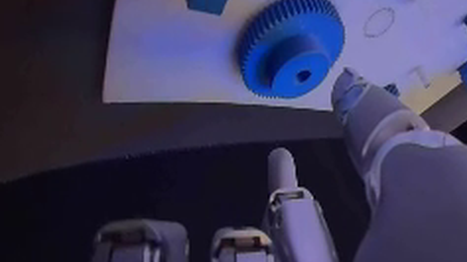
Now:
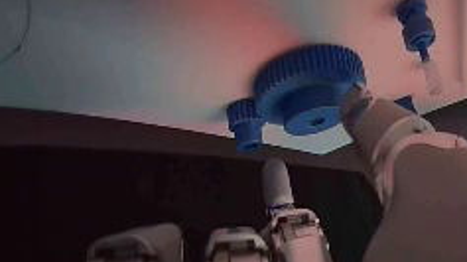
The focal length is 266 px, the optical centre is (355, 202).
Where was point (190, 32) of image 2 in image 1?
[383, 52]
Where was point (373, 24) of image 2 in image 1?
[454, 29]
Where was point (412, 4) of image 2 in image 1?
out of view
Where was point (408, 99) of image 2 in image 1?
out of view
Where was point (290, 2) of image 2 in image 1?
[424, 30]
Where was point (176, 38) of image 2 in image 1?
[376, 55]
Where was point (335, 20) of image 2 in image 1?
[439, 32]
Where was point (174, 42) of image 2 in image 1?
[374, 57]
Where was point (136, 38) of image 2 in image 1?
[361, 57]
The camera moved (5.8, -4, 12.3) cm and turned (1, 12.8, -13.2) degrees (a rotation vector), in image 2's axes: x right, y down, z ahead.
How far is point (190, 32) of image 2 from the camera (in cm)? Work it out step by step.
In image 1: (383, 52)
Lens distortion: too large to triangulate
Estimated depth ≈ 7.7 cm
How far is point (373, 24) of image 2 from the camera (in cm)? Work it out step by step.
In image 1: (454, 29)
Lens distortion: too large to triangulate
Estimated depth ≈ 10.8 cm
